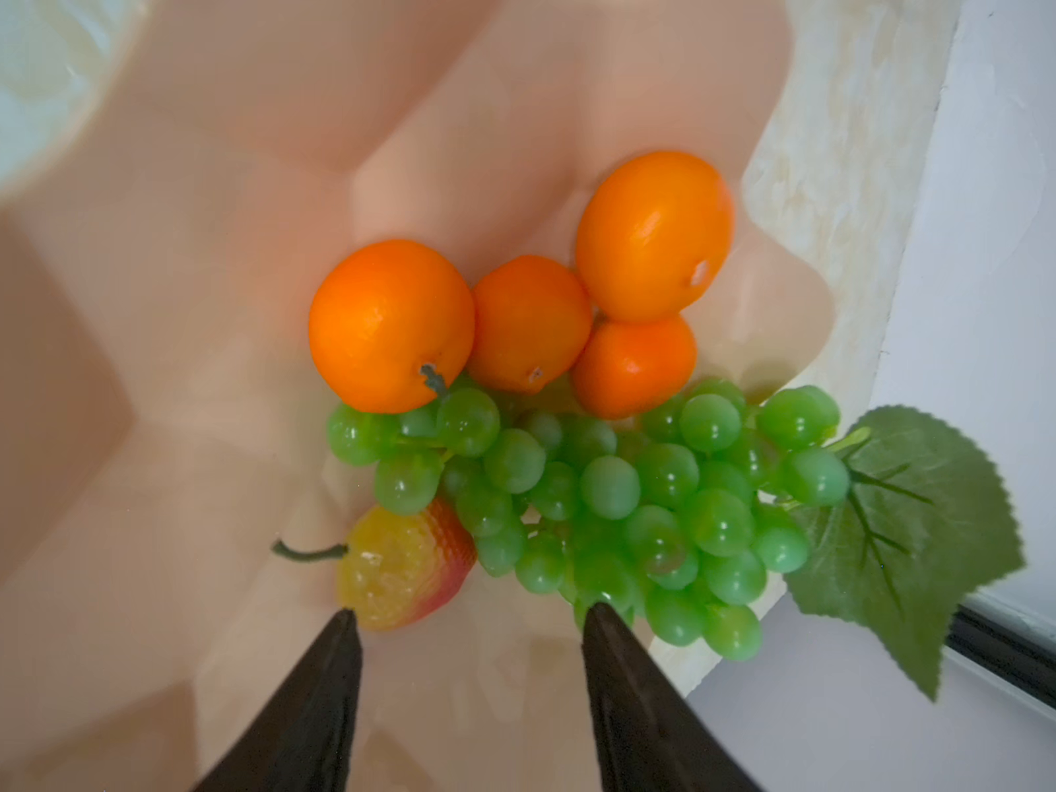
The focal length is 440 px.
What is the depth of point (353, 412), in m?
0.123
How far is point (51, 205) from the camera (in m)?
0.062
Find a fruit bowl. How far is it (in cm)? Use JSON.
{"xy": [131, 343], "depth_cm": 8.4}
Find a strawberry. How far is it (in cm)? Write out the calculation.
Pixel: (397, 577)
Edge pixels: (362, 517), (402, 626)
Span in the image = √((402 - 362)² + (626 - 517)²) = 116 px
Physical span ≈ 3.5 cm
Depth = focal length · physical span / span in the image = 440 · 3.5 / 116 = 13.3 cm
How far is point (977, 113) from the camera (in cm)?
33.1
